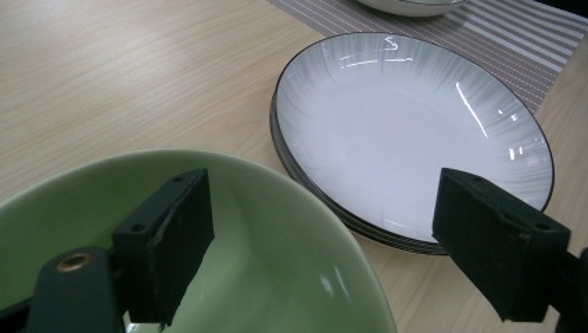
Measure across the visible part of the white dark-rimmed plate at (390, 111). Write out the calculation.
Actual size ≈ 17.1 cm
Edge pixels: (277, 86), (545, 203)
Apparent size = √((545 − 277)² + (203 − 86)²) = 292 px
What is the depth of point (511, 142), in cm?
20.7
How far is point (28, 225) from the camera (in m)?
0.087
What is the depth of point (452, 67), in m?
0.241
